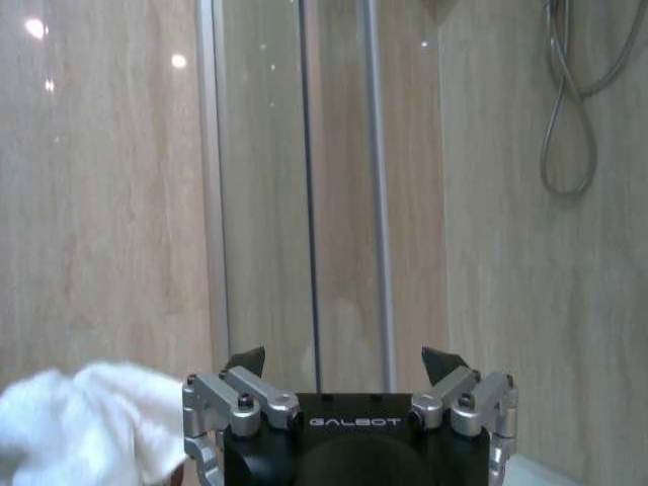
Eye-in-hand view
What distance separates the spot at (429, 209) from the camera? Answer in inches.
47.9 in
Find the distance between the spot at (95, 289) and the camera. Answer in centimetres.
63.7 cm
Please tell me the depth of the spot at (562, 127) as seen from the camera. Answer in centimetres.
92.5 cm
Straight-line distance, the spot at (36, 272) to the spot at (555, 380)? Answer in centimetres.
131.4 cm
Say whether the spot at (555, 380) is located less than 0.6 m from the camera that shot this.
nope
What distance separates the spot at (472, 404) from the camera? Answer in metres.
0.129 m
